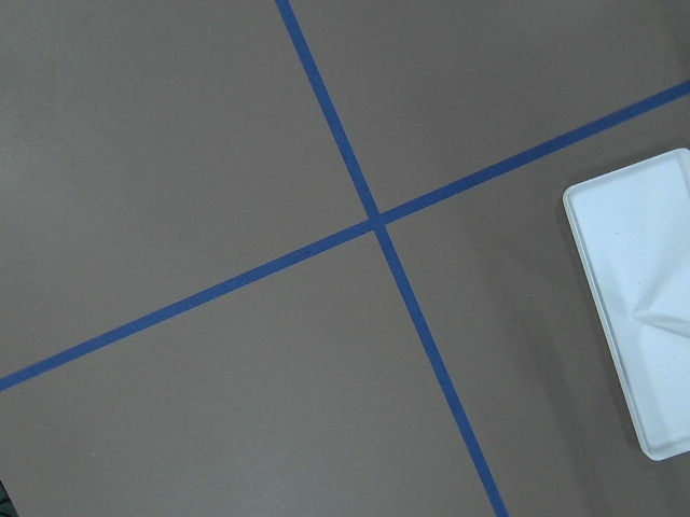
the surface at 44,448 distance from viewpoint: 0.441 m
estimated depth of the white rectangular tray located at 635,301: 0.414 m
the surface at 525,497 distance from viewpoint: 0.433 m
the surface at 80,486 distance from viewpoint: 0.443 m
